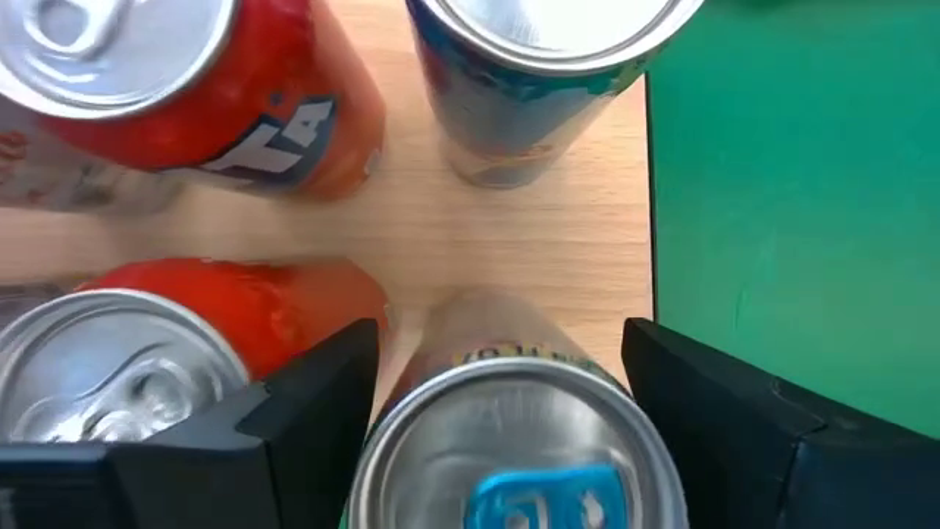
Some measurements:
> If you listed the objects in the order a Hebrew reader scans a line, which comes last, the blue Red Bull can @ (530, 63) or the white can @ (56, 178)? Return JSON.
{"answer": "the white can"}
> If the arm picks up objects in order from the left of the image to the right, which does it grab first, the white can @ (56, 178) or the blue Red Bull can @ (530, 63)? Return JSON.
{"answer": "the white can"}
